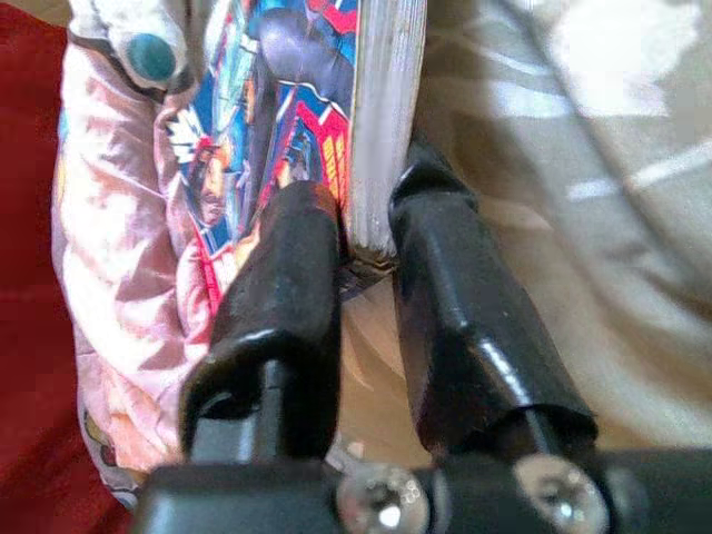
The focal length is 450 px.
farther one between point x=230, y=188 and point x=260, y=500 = Point x=230, y=188
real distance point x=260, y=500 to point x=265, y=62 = 13.6cm
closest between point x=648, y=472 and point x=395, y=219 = Point x=648, y=472
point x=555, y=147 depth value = 8.3cm
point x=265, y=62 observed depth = 14.8cm
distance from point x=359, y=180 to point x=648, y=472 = 5.9cm
